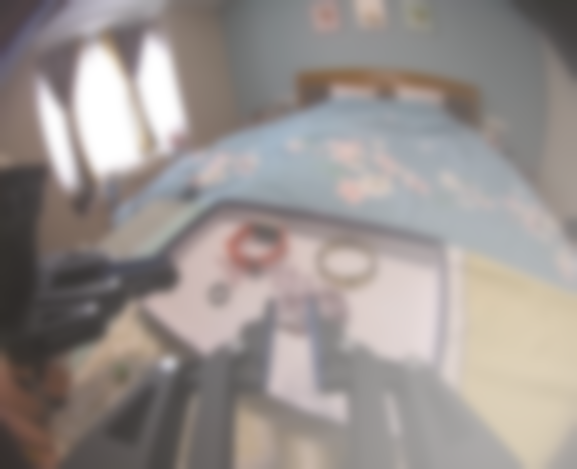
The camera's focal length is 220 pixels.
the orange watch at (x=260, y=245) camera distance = 264 mm
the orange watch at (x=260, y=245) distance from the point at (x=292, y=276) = 68 mm
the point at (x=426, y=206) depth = 406 mm
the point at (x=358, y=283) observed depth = 199 mm
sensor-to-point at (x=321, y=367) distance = 73 mm
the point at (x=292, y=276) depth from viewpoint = 217 mm
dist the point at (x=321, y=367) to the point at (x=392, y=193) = 466 mm
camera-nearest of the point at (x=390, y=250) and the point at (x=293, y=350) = the point at (x=293, y=350)
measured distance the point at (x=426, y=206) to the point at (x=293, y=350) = 418 mm
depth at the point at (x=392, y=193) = 448 mm
